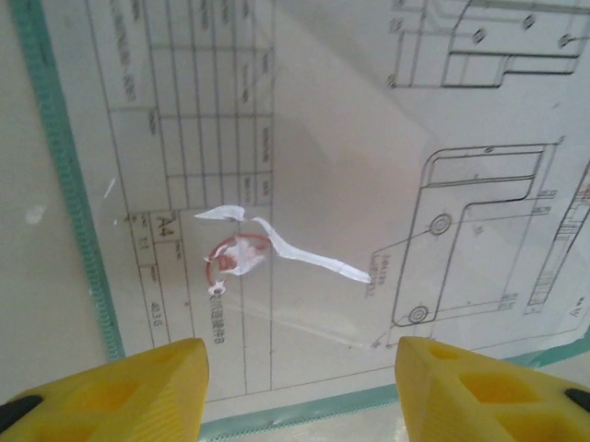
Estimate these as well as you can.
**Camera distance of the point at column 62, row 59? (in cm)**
I'd say 7.5 cm.

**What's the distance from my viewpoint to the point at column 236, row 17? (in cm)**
Estimated at 8.0 cm.

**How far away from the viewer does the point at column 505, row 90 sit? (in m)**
Around 0.106 m.

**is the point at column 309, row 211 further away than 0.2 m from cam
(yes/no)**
No.

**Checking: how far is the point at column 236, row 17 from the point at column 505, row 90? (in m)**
About 0.080 m, straight-line.

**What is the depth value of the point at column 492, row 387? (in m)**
Looks like 0.071 m.

